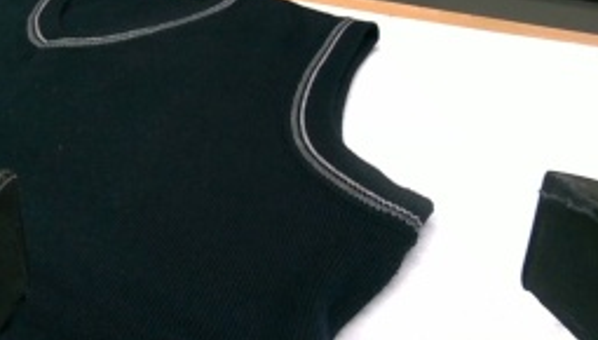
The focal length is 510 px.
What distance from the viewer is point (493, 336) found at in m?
0.183

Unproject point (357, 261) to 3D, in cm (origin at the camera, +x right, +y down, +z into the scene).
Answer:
(2.1, 3.4, 19.6)

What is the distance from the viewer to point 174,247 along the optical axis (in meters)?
0.189

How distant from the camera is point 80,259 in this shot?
17.8 centimetres

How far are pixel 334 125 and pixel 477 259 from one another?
0.319ft

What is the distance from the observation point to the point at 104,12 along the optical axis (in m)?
0.368

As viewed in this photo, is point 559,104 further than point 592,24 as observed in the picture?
No

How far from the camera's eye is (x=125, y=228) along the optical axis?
19.2cm

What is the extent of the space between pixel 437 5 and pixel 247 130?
5.037ft

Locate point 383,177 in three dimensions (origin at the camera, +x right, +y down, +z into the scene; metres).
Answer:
(0.037, 0.003, 0.238)

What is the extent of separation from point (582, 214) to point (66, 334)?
14.5 cm

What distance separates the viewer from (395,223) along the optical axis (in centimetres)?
21.3

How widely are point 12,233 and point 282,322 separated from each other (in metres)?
0.109

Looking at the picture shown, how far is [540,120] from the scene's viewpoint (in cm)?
30.5

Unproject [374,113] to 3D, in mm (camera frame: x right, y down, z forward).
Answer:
(41, -31, 293)

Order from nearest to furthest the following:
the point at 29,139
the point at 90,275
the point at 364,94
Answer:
the point at 90,275 < the point at 29,139 < the point at 364,94

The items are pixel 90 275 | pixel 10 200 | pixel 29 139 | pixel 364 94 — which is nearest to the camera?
pixel 10 200

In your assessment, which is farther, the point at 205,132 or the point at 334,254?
the point at 205,132

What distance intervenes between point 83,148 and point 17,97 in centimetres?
6.6

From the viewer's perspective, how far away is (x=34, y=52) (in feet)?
0.984

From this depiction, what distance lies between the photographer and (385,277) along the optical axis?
0.194 m

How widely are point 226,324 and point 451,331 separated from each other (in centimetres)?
7.7

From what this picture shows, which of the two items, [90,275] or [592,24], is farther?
[592,24]
